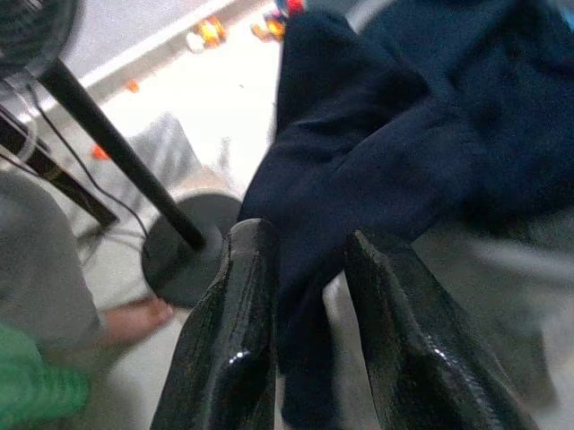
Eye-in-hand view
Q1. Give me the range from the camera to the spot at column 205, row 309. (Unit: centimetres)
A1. 6.5

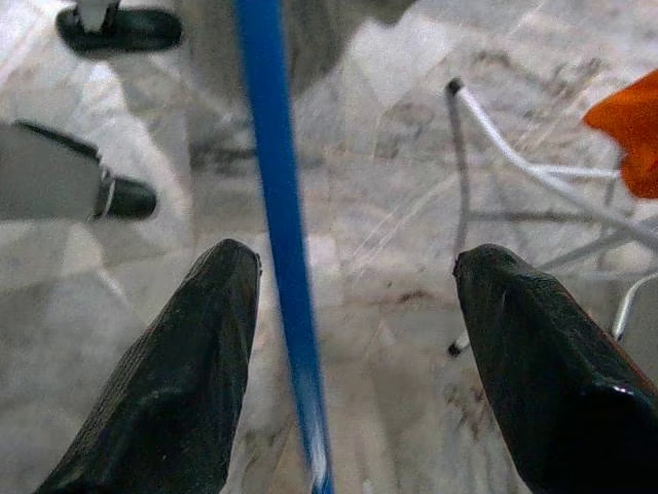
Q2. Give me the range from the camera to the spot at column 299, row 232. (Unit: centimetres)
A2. 11.2

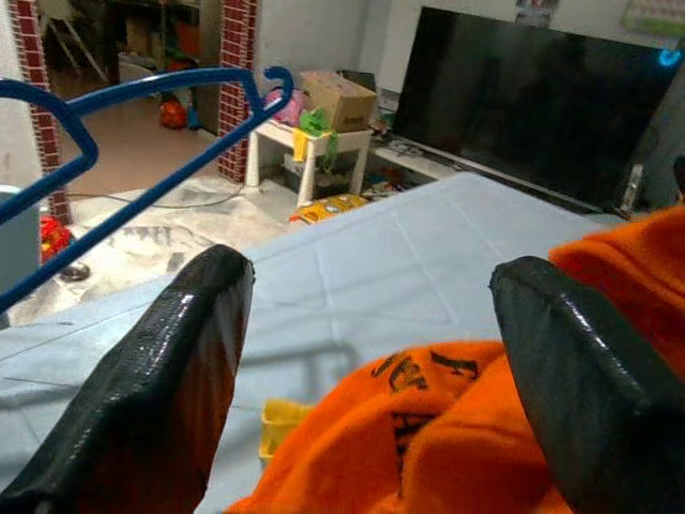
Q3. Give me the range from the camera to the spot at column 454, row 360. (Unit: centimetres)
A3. 19.6

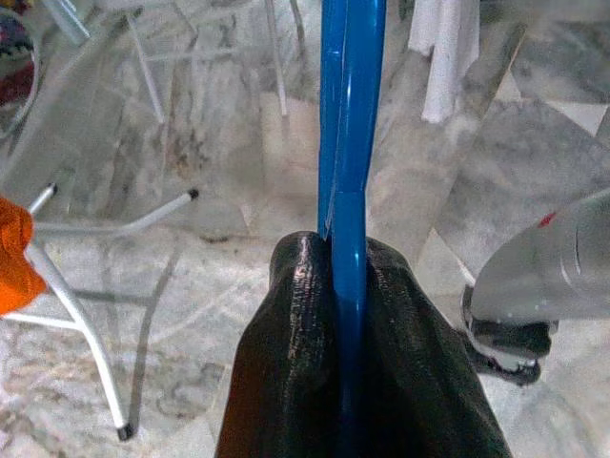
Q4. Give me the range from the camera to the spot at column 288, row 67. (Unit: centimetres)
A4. 118.7

